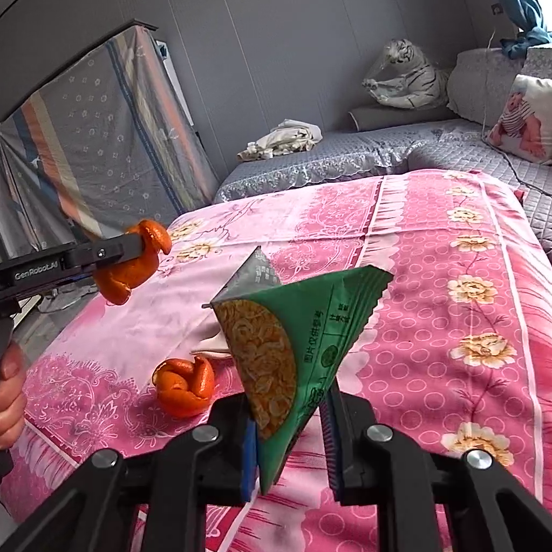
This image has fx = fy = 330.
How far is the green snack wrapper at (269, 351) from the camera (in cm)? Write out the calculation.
Physical span ~ 3.8 cm
Edge pixels: (220, 323), (329, 385)
Apparent span = sqrt((329 - 220)**2 + (385 - 323)**2) = 125 px
Distance = focal length * physical span / apparent span = 330 * 3.8 / 125 = 10.0 cm
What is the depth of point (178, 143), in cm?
183.4
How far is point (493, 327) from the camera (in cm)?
24.4
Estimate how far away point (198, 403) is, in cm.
26.0
